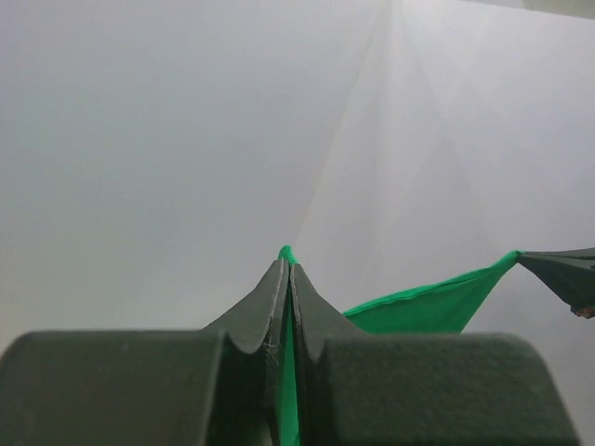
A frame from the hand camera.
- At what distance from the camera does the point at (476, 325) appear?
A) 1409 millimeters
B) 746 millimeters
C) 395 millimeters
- B
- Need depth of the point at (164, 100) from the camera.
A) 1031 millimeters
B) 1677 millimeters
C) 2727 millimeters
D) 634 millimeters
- D
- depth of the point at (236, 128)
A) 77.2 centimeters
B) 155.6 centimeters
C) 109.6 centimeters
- A
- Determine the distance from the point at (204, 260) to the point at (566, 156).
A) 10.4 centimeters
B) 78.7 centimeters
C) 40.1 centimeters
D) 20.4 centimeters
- B
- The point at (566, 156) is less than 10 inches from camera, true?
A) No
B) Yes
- A
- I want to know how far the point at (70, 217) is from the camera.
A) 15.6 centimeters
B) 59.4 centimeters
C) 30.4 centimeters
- B
